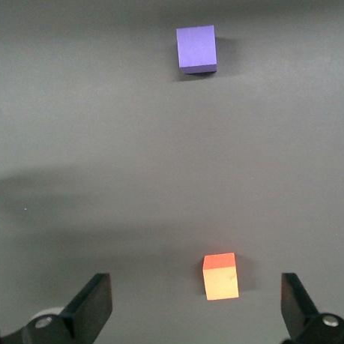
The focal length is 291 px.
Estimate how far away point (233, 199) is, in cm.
57.1
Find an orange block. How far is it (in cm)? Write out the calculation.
Location: (219, 276)
Opposite edges: (218, 254), (222, 299)
Size in pixels = sqrt((222 - 218)^2 + (299 - 254)^2) = 45 px
Physical size: about 8.4 cm
Distance = focal length * physical size / size in pixels = 291 * 8.4 / 45 = 54.3 cm
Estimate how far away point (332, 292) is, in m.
0.598
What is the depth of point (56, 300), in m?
0.625
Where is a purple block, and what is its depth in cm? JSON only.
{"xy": [196, 48], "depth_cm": 47.1}
